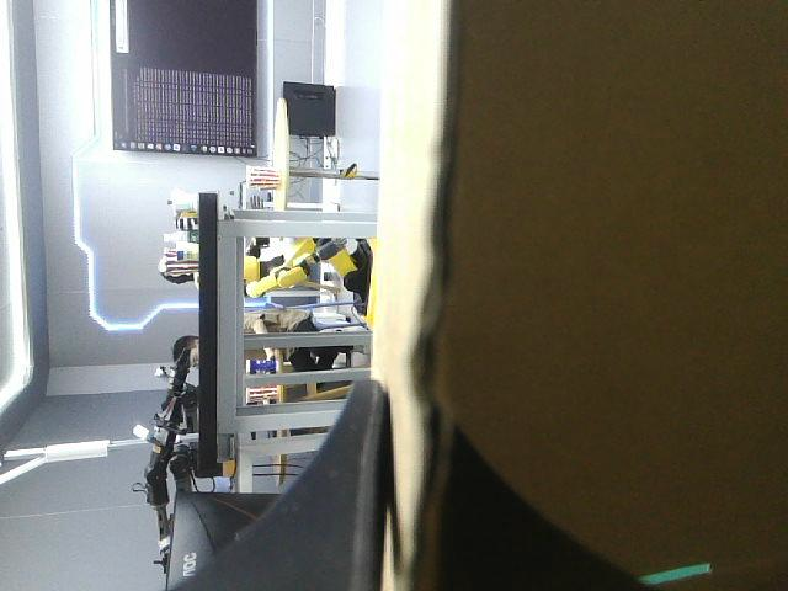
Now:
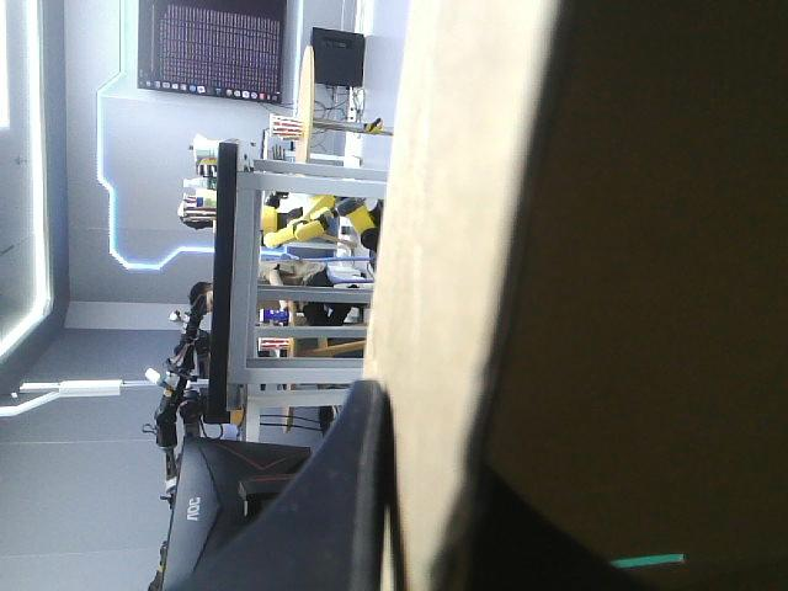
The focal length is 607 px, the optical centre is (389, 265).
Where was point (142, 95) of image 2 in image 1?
[117, 156]
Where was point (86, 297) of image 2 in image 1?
[67, 362]
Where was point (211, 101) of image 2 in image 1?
[187, 158]
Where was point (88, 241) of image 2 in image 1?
[67, 305]
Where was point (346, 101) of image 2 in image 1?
[321, 150]
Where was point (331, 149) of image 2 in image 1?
[309, 197]
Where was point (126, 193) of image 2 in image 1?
[104, 254]
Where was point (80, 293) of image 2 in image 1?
[60, 359]
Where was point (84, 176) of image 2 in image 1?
[61, 240]
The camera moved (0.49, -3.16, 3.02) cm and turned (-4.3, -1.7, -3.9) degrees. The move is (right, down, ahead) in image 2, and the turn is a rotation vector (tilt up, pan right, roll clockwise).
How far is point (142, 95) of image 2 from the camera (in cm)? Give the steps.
Match in image 1: (117, 156)
Lens distortion: small
With the camera's turn undone = (117, 156) rotated by (4.3, 1.7, 3.9) degrees = (143, 92)
Shift in y = 92 - 95 = -3 px, too small to triangulate
Depth by eye: about 544.0 cm
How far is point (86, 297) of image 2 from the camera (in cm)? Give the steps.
Match in image 1: (67, 362)
Lens distortion: small
With the camera's turn undone = (67, 362) rotated by (4.3, 1.7, 3.9) degrees = (88, 294)
Shift in y = 294 - 297 = -3 px, too small to triangulate
Depth by eye: about 583.0 cm
